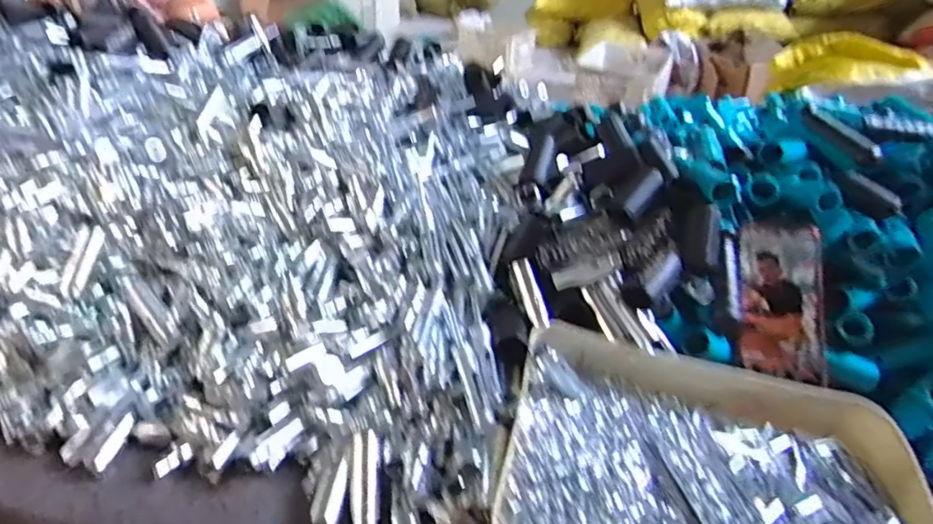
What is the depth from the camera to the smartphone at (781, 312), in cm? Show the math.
Opposite edges: (779, 222), (779, 377)
Real size across the view ≈ 15.4 cm
Size in the image = 377 - 222 = 155 px
Focal length ≈ 570 px
Depth = focal length · real size / size in the image = 570 · 15.4 / 155 = 56.6 cm
